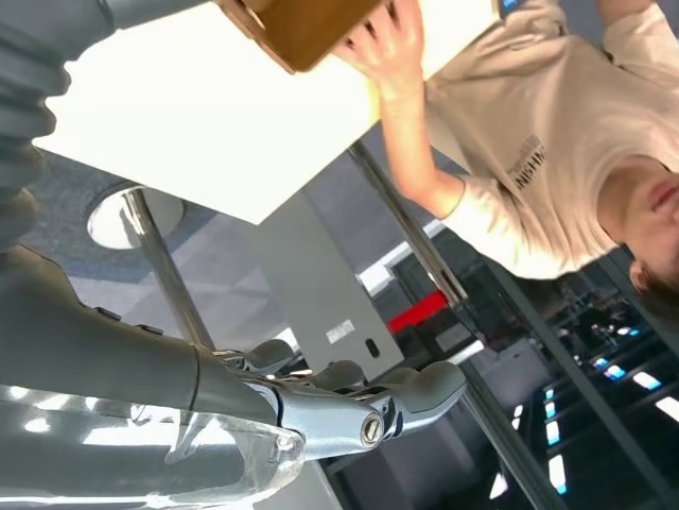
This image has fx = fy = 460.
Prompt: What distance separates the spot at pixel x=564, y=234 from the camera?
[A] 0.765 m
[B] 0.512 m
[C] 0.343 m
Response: [A] 0.765 m

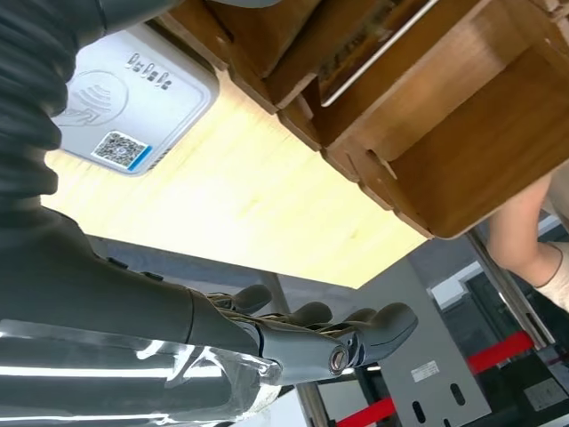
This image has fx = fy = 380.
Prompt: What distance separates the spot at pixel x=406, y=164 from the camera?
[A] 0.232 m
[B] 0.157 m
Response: [A] 0.232 m

